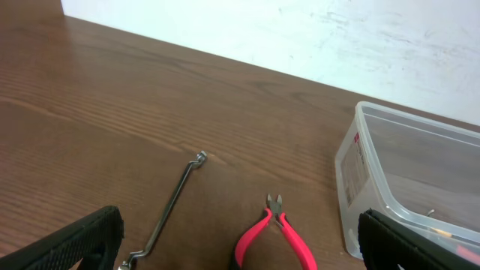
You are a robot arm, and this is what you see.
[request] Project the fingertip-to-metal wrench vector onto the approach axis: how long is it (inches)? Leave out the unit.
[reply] 7.6
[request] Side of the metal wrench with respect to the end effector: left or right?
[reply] left
